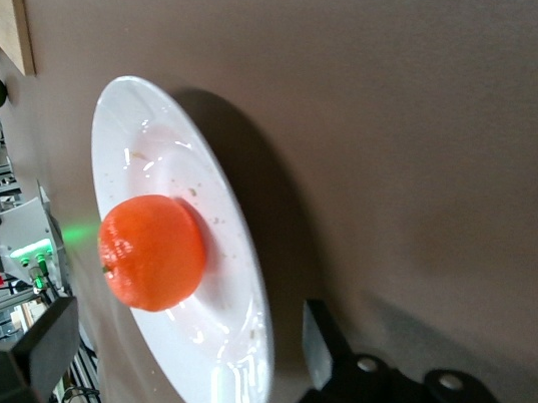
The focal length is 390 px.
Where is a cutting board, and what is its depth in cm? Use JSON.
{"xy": [9, 27], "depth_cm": 62.3}
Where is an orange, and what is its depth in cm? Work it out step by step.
Position in the image: (151, 248)
Edges: (136, 196), (167, 308)
Size in pixels = sqrt((167 - 136)**2 + (308 - 196)**2) = 116 px
True size ~ 6.8 cm
Depth = focal length * true size / size in pixels = 390 * 6.8 / 116 = 22.9 cm
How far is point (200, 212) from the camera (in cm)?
22.3
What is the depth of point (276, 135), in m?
0.168
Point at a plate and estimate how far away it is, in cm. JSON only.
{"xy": [209, 343], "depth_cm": 24.7}
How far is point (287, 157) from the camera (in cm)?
16.5
